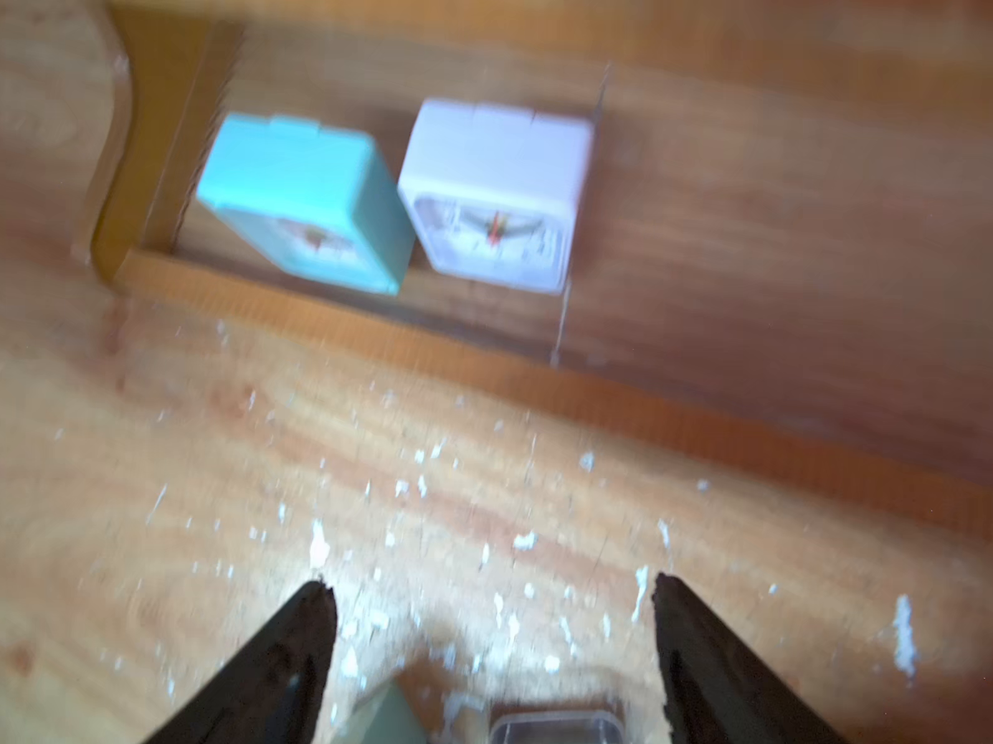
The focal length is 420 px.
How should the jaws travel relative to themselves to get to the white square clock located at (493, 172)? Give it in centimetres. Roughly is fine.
0 centimeters left; 8 centimeters up; 8 centimeters forward
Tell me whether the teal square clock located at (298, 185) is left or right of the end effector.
Left
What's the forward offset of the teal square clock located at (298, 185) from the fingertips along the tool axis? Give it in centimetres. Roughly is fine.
9 centimeters
